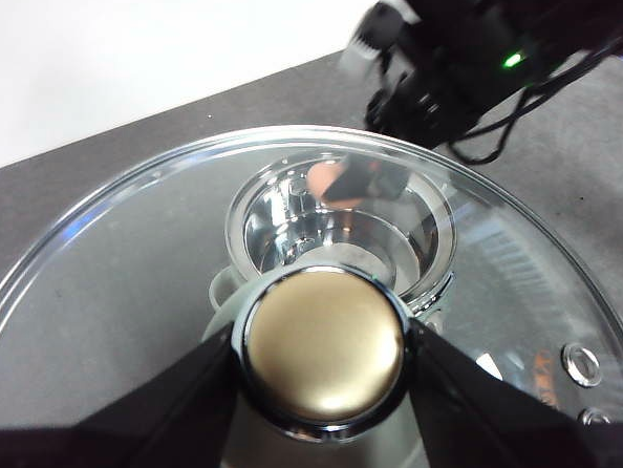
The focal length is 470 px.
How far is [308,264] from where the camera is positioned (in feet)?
0.392

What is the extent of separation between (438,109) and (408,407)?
273mm

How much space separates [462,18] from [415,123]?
0.088m

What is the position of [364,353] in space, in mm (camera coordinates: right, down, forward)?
(12, 26, 105)

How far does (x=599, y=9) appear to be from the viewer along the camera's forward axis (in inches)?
10.44

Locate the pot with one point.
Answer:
(295,222)

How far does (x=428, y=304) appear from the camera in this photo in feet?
1.547

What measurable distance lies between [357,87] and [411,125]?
1.827 ft

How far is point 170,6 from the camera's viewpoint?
2.472 feet

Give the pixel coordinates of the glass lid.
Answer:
(116, 259)

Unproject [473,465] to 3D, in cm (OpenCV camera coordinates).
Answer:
(2.9, 4.1, 8.4)

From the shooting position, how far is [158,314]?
1.932ft

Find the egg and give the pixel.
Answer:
(325,179)

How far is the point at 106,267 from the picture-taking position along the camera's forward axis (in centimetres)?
63.8

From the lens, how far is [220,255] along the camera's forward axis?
643mm

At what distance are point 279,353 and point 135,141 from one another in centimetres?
78.5

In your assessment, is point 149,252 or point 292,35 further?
point 292,35

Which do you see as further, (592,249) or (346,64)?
(592,249)

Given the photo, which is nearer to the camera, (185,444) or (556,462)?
(556,462)

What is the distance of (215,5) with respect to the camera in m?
0.792
